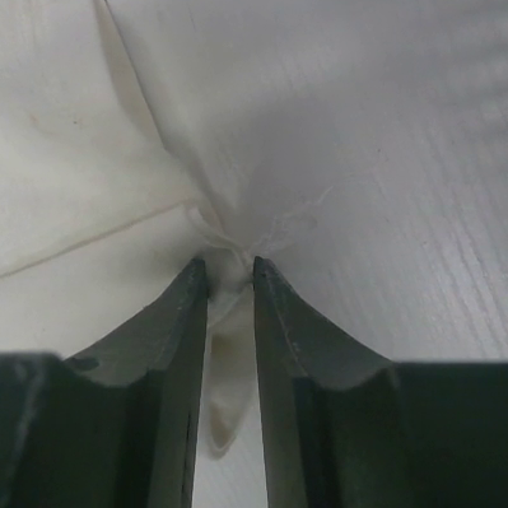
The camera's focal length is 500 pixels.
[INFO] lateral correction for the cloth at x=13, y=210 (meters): left 0.073
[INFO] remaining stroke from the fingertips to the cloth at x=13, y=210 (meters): 0.025
